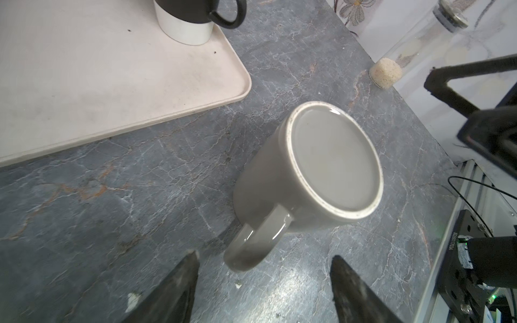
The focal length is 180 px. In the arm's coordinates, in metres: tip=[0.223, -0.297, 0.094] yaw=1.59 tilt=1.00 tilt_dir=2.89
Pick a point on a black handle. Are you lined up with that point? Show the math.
Black handle: at (216, 18)
Spot straight below the gripper: (225, 262)
Gap right in the picture ≈ -0.046 m
Gap up in the picture ≈ 0.252 m
Picture right, in the arm's axes = (cos(yaw), sin(yaw)) = (cos(1.59), sin(1.59)) = (-0.019, 1.000)
Picture up, in the arm's axes = (-sin(yaw), cos(yaw)) = (-1.000, -0.019)
Move = gap right · picture right + gap up · picture up = -0.046 · (-0.019, 1.000) + 0.252 · (-1.000, -0.019) = (-0.251, -0.051) m
New position = tip + move = (0.223, -0.297) + (-0.251, -0.051) = (-0.028, -0.348) m
Length of the move = √((-0.251)² + (-0.051)²) = 0.256 m
Lined up (within 0.02 m)? 0.256 ≥ 0.02, so no
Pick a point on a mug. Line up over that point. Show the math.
Mug: at (187, 18)
Spot straight below the gripper: (225, 262)
Gap right in the picture ≈ -0.077 m
Gap up in the picture ≈ 0.241 m
Picture right, in the arm's axes = (cos(yaw), sin(yaw)) = (cos(1.59), sin(1.59)) = (-0.019, 1.000)
Picture up, in the arm's axes = (-sin(yaw), cos(yaw)) = (-1.000, -0.019)
Move = gap right · picture right + gap up · picture up = -0.077 · (-0.019, 1.000) + 0.241 · (-1.000, -0.019) = (-0.240, -0.082) m
New position = tip + move = (0.223, -0.297) + (-0.240, -0.082) = (-0.017, -0.379) m
Length of the move = √((-0.240)² + (-0.082)²) = 0.254 m
Lined up to begin with (within 0.02 m)? 0.254 ≥ 0.02, so no
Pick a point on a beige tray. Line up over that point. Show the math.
Beige tray: at (94, 80)
Spot straight below the gripper: (225, 262)
Gap right in the picture ≈ -0.147 m
Gap up in the picture ≈ 0.152 m
Picture right, in the arm's axes = (cos(yaw), sin(yaw)) = (cos(1.59), sin(1.59)) = (-0.019, 1.000)
Picture up, in the arm's axes = (-sin(yaw), cos(yaw)) = (-1.000, -0.019)
Move = gap right · picture right + gap up · picture up = -0.147 · (-0.019, 1.000) + 0.152 · (-1.000, -0.019) = (-0.149, -0.150) m
New position = tip + move = (0.223, -0.297) + (-0.149, -0.150) = (0.074, -0.447) m
Length of the move = √((-0.149)² + (-0.150)²) = 0.211 m
Lined up to begin with (within 0.02 m)? 0.211 ≥ 0.02, so no
